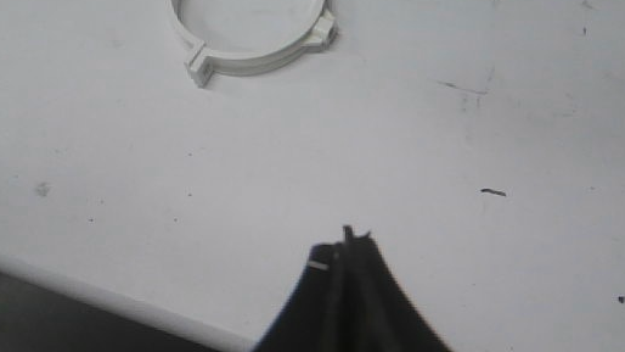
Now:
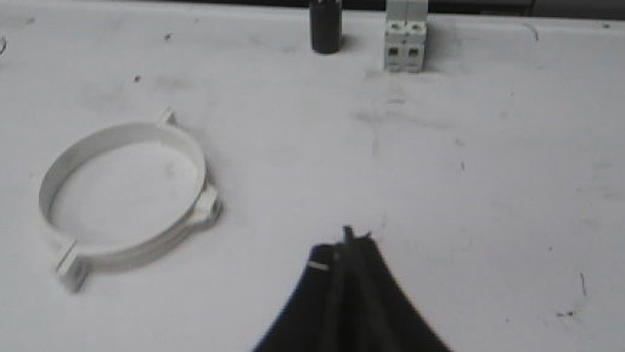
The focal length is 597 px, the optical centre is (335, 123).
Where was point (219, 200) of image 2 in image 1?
[335, 26]
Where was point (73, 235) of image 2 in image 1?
[202, 37]
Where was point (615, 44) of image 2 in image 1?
out of view
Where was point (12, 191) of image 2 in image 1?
out of view
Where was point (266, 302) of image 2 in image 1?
[369, 130]
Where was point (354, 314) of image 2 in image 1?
on the gripper
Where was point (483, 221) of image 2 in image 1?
[591, 91]
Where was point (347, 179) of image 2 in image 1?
[461, 25]
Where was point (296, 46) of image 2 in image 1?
out of view
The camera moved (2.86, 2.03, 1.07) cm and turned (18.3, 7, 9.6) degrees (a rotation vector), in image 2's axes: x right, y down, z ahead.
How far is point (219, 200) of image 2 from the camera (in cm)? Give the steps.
Match in image 1: (335, 26)
Lens distortion: small
With the camera's turn undone = (335, 26) rotated by (-18.3, -7, -9.6) degrees = (261, 225)
Disparity in x = 261 − 219 = 42 px
Pixels from centre = 261 − 335 = -74 px
Depth = (focal length × move right − pixels from centre × move ahead) ÷ disparity = (597 × 2.86 − (-74) × 1.07) ÷ 42 = (1707.42 − (-79.18)) ÷ 42 = 1786.6 ÷ 42 = 42.5 cm
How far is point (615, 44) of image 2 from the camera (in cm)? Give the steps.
Match in image 1: out of view, so can't triangulate
Estimated depth ≈ 55.7 cm
